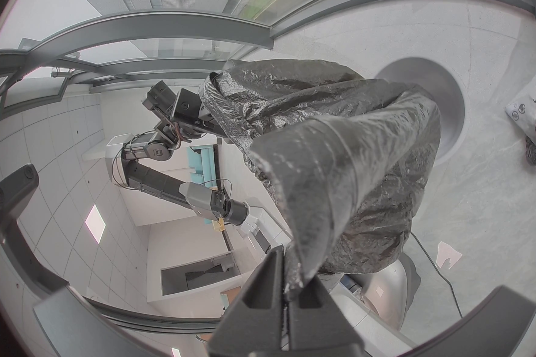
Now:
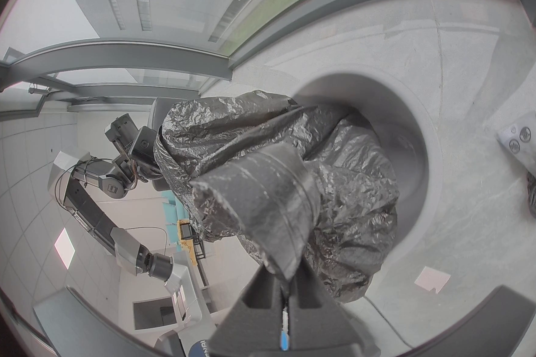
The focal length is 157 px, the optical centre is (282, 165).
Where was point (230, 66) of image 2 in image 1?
[272, 35]
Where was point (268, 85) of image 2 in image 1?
[320, 54]
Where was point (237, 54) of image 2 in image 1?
[280, 25]
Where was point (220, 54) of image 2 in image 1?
[262, 23]
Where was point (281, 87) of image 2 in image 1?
[336, 55]
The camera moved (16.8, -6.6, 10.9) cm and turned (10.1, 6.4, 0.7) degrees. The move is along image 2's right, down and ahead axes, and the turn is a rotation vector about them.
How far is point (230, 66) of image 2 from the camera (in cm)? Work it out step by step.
In image 1: (272, 35)
Lens distortion: too large to triangulate
Estimated depth ≈ 94.0 cm
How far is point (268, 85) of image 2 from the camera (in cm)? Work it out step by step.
In image 1: (320, 54)
Lens distortion: too large to triangulate
Estimated depth ≈ 66.3 cm
